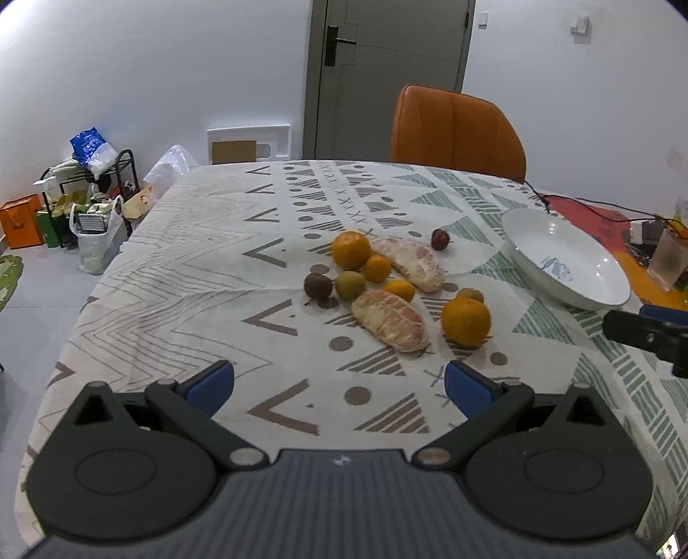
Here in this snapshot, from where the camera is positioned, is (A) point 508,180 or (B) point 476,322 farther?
(A) point 508,180

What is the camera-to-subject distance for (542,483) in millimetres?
44

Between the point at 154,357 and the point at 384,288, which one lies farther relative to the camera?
the point at 384,288

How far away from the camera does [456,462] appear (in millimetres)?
57

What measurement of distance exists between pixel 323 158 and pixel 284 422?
5.757 feet

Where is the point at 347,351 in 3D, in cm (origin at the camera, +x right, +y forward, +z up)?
(0.5, 24.3, -5.0)

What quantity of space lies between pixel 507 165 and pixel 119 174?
1.793 m

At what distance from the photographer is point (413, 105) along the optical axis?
73.5cm

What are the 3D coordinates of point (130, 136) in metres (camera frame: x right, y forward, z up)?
(-1.210, 1.393, 0.865)

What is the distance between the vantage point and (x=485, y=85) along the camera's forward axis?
133.0 centimetres

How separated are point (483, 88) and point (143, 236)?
1751 mm

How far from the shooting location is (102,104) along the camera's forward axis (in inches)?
47.70

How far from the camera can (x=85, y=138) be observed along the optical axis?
1.188m

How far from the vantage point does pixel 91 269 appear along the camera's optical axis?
4.387ft

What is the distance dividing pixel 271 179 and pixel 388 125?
1451mm

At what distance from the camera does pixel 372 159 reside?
1781 millimetres

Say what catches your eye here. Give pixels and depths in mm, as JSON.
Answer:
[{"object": "tabletop", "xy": [180, 275], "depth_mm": 289}]

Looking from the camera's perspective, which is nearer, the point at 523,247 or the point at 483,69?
the point at 523,247
